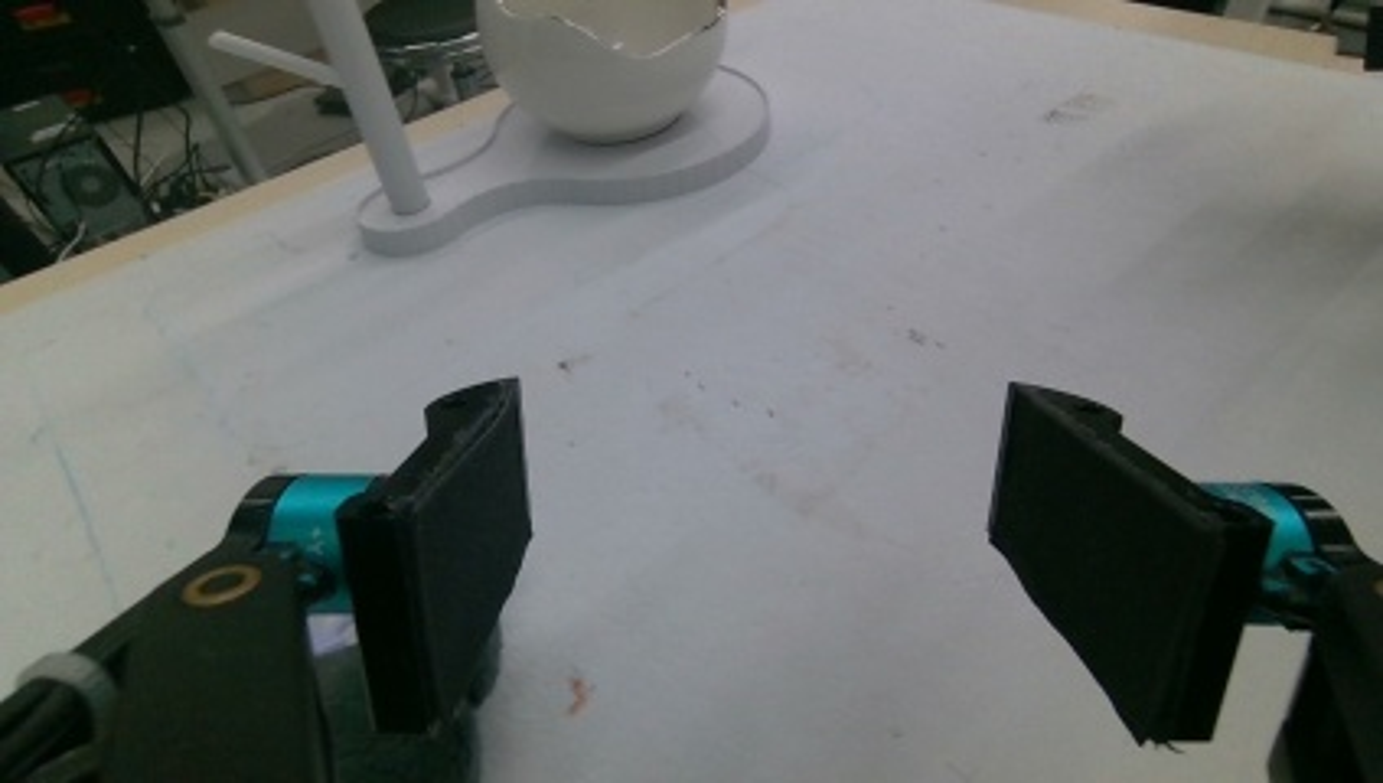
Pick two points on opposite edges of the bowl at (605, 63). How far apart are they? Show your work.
Real span: about 11.6 cm
Edge pixels: (494, 71), (712, 71)
Span in the image = 712 - 494 = 218 px
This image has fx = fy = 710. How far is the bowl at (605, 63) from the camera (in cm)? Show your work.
Distance from the camera = focal length * real span / span in the image = 710 * 11.6 / 218 = 37.8 cm
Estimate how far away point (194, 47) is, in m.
1.440
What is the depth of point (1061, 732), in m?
0.179
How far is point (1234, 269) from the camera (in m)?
0.306
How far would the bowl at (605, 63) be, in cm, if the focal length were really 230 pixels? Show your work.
Distance from the camera = focal length * real span / span in the image = 230 * 11.6 / 218 = 12.2 cm
